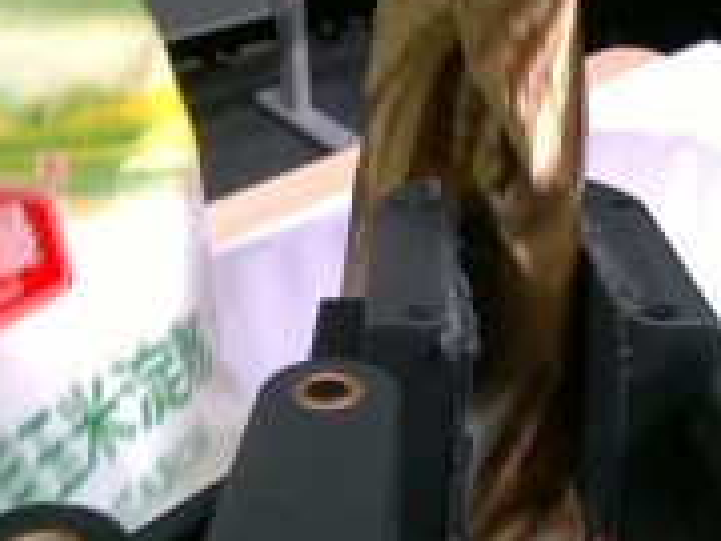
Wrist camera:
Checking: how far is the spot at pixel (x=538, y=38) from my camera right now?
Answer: About 8.7 cm
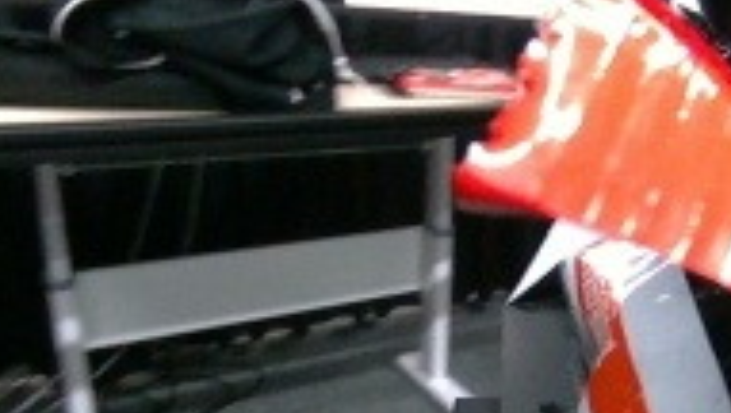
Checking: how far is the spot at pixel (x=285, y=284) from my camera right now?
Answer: About 174.8 cm
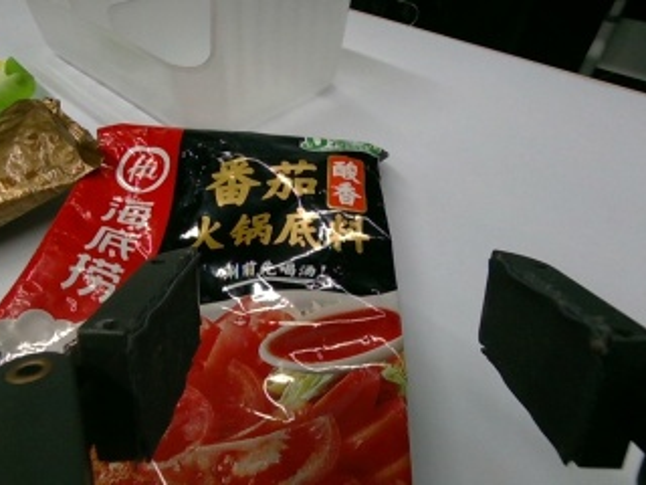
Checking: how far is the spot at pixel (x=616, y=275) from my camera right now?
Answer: About 20.8 cm
